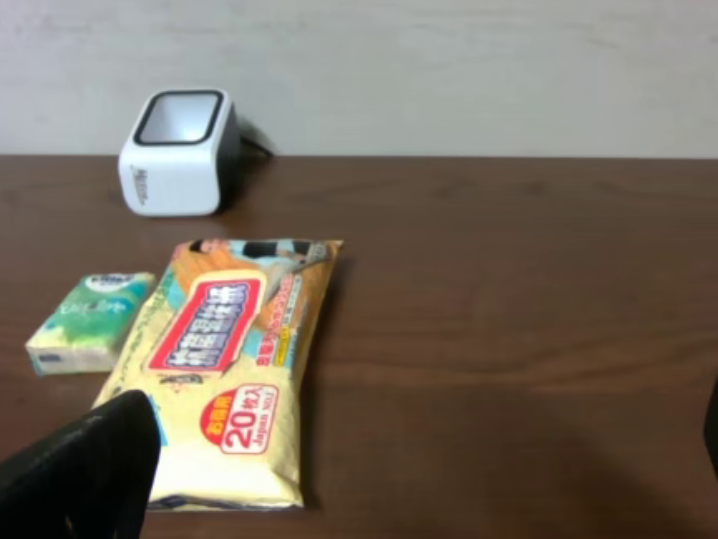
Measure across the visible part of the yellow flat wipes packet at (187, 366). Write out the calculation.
True size ≈ 10.1 cm
Edges: (119, 356), (301, 384)
Size in pixels = sqrt((301 - 119)^2 + (384 - 356)^2) = 184 px
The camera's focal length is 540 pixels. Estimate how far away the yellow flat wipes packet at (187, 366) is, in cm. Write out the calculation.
Depth = focal length * true size / size in pixels = 540 * 10.1 / 184 = 29.6 cm
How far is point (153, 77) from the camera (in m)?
0.575
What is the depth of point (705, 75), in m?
0.548
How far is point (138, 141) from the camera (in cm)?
48.2
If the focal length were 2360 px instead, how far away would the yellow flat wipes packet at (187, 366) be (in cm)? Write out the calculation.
Depth = focal length * true size / size in pixels = 2360 * 10.1 / 184 = 129.5 cm
